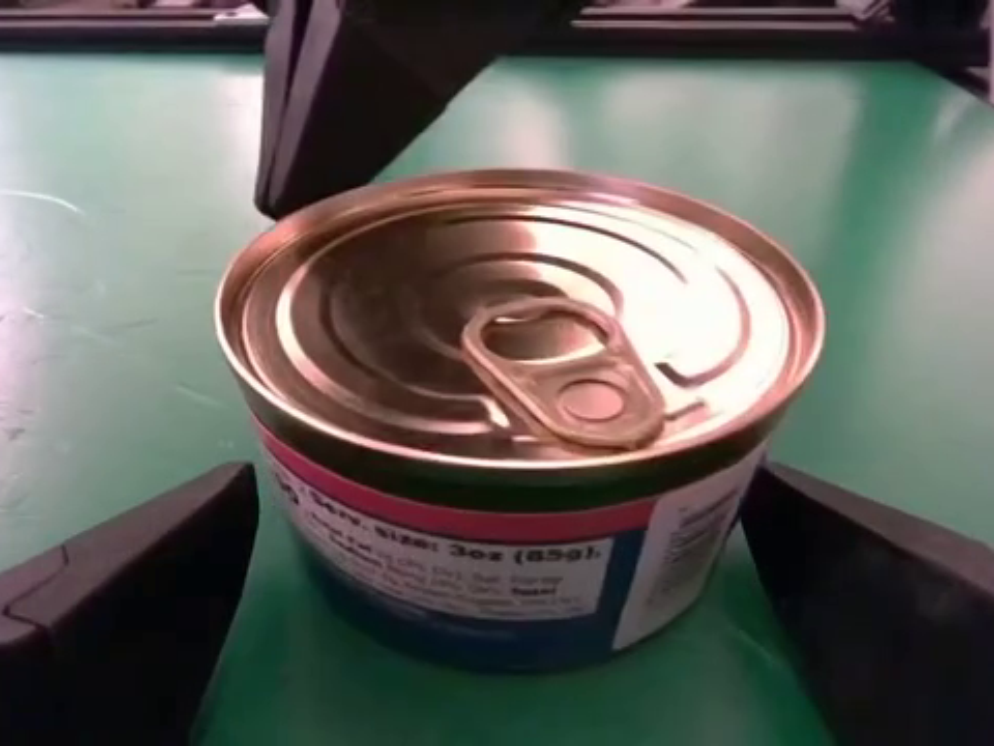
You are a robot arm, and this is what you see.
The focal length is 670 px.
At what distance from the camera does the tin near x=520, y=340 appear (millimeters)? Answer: About 88 mm.
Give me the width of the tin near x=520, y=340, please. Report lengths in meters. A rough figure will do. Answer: Looks like 0.06 m.
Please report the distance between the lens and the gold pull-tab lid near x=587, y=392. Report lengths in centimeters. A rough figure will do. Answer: The camera is 8 cm from the gold pull-tab lid near x=587, y=392.
